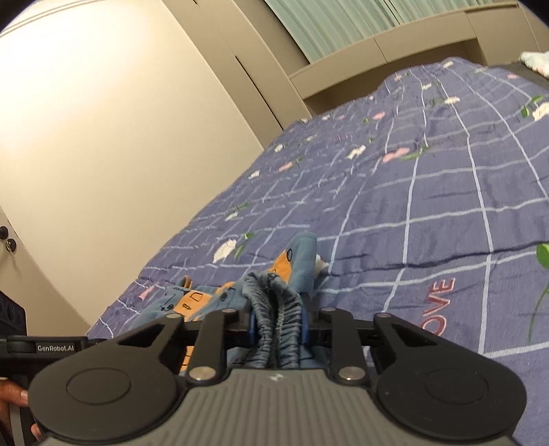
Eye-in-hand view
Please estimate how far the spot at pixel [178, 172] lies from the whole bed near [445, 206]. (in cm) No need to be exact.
161 cm
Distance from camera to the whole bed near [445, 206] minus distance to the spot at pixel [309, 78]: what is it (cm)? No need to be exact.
-135 cm
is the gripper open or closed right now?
It looks partly closed, with bunched cloth between its fingers.
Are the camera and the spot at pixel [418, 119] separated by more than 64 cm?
Nope
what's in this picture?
A tilted wrist-camera view of a bed with a blue-purple checked, floral quilt, with a bunched-up blue and orange cloth at the black gripper in the foreground.
